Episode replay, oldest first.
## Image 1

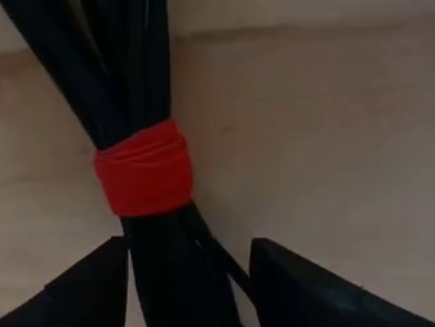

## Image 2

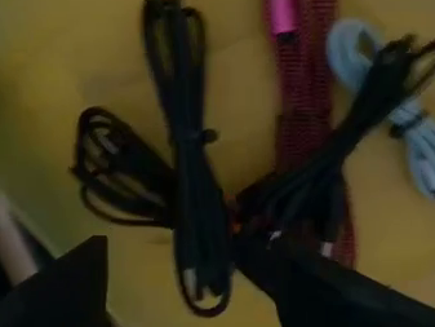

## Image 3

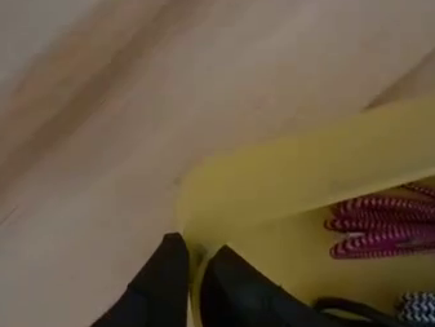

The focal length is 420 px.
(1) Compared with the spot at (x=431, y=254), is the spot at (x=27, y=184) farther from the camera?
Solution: no
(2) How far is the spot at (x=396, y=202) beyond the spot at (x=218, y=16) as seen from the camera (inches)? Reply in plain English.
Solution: Depth difference is 1.0 inches.
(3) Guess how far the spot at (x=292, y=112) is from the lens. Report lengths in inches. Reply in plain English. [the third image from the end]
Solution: Depth: 4.4 inches.
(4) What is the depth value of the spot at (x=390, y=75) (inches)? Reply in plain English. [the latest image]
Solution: That's 7.1 inches.
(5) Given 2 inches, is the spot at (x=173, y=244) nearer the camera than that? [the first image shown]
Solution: no
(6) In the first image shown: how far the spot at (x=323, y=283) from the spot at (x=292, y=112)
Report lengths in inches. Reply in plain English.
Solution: Straight line: 1.9 inches.
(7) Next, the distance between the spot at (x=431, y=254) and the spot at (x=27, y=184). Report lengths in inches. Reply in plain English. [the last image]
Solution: Just about 6.6 inches.
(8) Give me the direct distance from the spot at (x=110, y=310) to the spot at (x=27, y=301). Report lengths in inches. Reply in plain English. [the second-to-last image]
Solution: My estimate is 5.8 inches.
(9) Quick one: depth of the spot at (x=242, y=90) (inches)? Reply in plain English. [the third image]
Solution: Estimated at 6.4 inches.
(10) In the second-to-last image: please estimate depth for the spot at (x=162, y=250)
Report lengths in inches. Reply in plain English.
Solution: That's 10.1 inches.
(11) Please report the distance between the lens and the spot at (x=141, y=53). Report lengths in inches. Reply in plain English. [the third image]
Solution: Close to 5.7 inches.
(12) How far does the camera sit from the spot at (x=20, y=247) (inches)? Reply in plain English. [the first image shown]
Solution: The depth is 4.8 inches.
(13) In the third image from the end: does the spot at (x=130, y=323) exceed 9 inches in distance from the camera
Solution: no
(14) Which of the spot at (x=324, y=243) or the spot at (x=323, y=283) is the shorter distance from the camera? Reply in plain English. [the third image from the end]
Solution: Should be the spot at (x=323, y=283).
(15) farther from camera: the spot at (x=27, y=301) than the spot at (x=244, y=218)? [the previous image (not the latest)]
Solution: no
